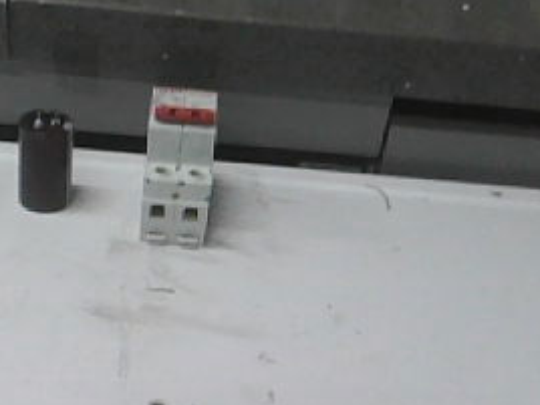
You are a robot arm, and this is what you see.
Work out whether the point at (212, 393) or the point at (331, 254) is the more distant one. Answer in a sentence.
The point at (331, 254) is deeper.

What distance separates the point at (1, 174) from the camera (metres)? Answer in a sentence.
I'd say 0.564 m.

How far is the point at (198, 156) to the point at (212, 393) (metres)? Tell me briefly.
Best guess: 0.132 m.

what is distance of the point at (355, 7) to the camera
In metres, please. Tell me briefly.
Close to 0.588 m.

